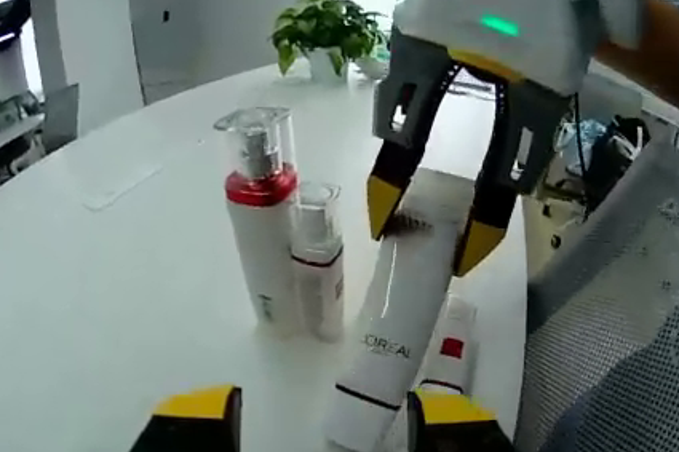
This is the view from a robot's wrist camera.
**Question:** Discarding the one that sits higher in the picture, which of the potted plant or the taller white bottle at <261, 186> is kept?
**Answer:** the taller white bottle

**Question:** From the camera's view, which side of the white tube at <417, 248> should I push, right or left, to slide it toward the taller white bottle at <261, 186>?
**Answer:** right

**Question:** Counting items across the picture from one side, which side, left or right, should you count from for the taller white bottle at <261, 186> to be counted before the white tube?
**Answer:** left

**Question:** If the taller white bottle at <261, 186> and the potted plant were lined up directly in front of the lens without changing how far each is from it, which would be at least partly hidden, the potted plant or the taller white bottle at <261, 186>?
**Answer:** the potted plant

